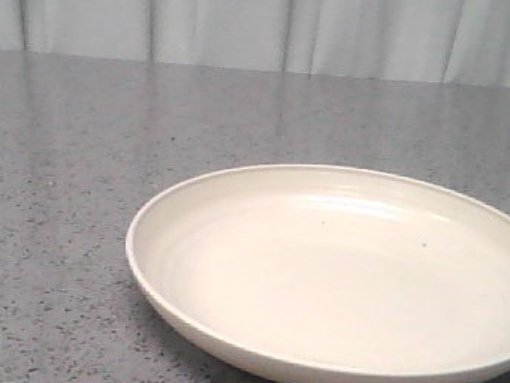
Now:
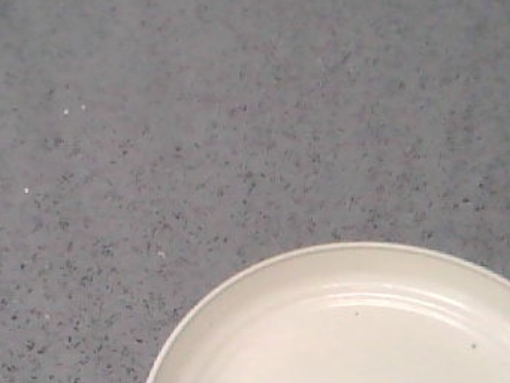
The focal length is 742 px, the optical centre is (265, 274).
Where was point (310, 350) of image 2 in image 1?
[279, 234]
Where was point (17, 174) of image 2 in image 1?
[27, 144]
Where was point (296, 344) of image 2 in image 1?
[268, 230]
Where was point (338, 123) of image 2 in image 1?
[309, 141]
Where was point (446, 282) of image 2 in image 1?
[399, 197]
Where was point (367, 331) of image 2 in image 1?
[330, 228]
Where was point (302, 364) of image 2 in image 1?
[272, 241]
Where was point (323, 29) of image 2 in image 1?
[298, 100]
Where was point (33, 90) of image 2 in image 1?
[48, 107]
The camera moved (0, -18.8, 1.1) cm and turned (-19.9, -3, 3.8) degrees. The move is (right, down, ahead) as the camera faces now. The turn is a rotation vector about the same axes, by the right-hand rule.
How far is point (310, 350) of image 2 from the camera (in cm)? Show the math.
Match in image 1: (279, 234)
Lens distortion: small
Without the rotation = (279, 234) rotated by (19.9, 3, -3.8) degrees = (309, -43)
Shift in y = -43 - 350 = -393 px
Pixels from centre = -43 - 274 = -317 px
Depth = (focal length * move down - pixels from centre * move ahead) / shift = (742 * (-18.8) - (-317) * 1.1) / (-393) = (-13949.6 - (-348.7)) / (-393) = -13600.9 / (-393) = 34.6 cm
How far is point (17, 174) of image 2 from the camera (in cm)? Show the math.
Match in image 1: (27, 144)
Lens distortion: small
Without the rotation = (27, 144) rotated by (19.9, 3, -3.8) degrees = (24, -129)
Shift in y = -129 - 174 = -303 px
Pixels from centre = -129 - 274 = -403 px
Depth = (focal length * move down - pixels from centre * move ahead) / shift = (742 * (-18.8) - (-403) * 1.1) / (-303) = (-13949.6 - (-443.3)) / (-303) = -13506.3 / (-303) = 44.6 cm
